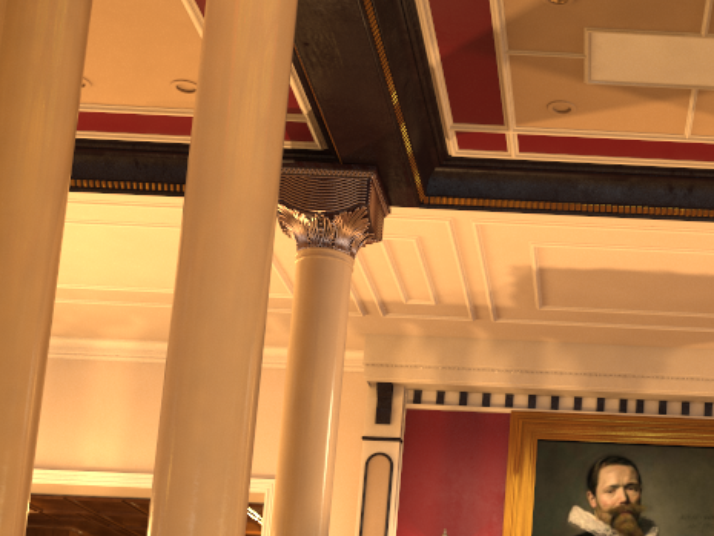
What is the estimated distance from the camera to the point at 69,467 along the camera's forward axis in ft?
46.1

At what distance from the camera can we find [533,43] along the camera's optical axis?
25.6 feet

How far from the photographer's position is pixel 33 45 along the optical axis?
19.0 ft

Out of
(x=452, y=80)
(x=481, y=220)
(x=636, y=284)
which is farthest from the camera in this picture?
(x=636, y=284)

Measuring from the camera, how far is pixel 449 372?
518 inches

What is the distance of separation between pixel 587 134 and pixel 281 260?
3786 mm

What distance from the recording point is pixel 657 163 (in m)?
8.91

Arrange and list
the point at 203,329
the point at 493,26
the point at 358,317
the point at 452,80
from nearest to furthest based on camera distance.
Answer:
the point at 203,329, the point at 493,26, the point at 452,80, the point at 358,317

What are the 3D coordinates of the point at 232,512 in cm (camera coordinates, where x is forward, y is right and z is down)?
(509, -46, 90)

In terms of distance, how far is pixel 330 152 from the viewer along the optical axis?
369 inches

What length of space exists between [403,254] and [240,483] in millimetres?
6283

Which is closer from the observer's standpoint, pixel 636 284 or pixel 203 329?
pixel 203 329

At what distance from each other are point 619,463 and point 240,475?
837 cm

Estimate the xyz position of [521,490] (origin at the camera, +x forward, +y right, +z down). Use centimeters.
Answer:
(1292, 157, 212)

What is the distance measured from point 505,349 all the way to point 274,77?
306 inches

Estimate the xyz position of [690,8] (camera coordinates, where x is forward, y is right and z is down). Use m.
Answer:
(7.25, 1.73, -1.37)

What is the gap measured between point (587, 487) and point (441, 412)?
1.65 metres

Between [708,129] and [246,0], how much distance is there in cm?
375

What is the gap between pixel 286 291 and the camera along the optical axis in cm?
1246

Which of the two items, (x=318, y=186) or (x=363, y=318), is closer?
(x=318, y=186)

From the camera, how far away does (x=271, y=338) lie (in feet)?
45.4

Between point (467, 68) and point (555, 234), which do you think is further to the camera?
point (555, 234)

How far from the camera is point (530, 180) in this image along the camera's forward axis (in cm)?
920
